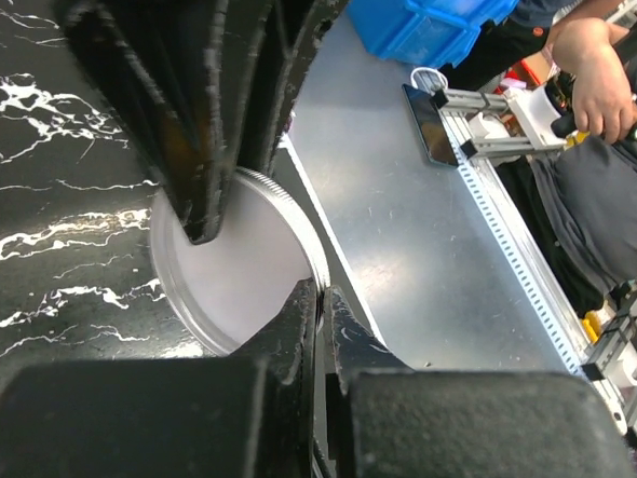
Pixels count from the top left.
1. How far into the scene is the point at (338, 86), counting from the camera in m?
0.63
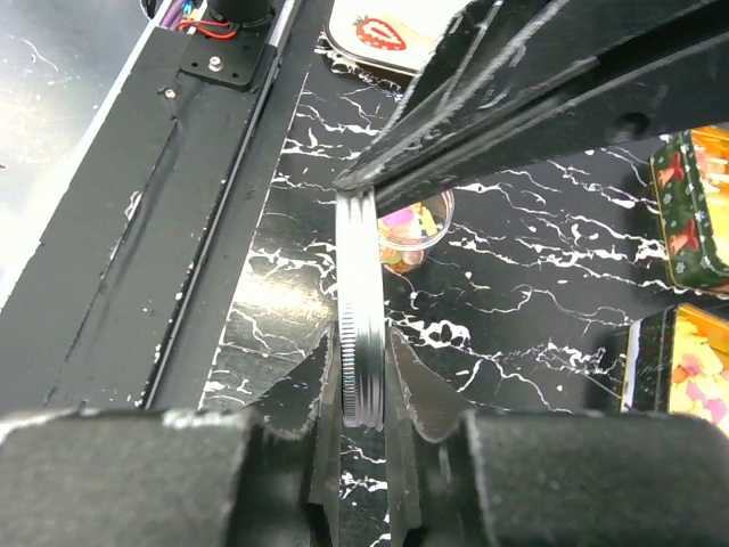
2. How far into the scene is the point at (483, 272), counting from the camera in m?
0.42
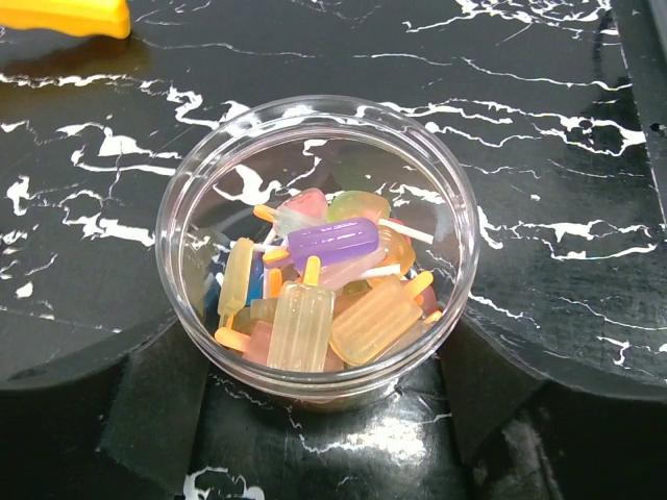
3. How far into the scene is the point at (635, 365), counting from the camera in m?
0.14
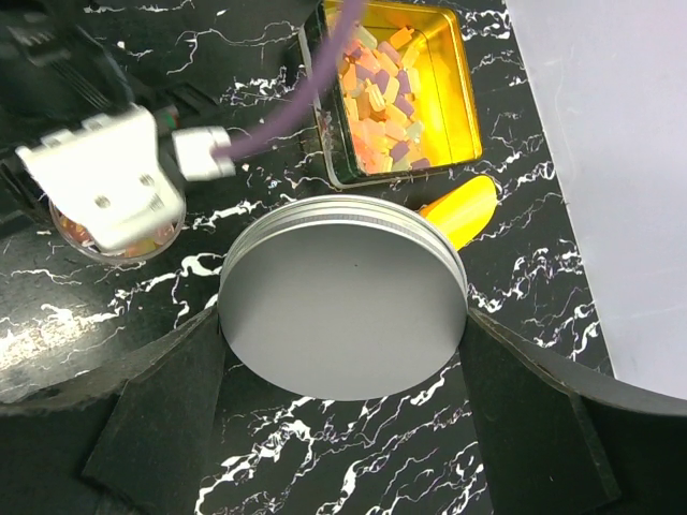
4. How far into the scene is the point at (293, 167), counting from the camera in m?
0.41
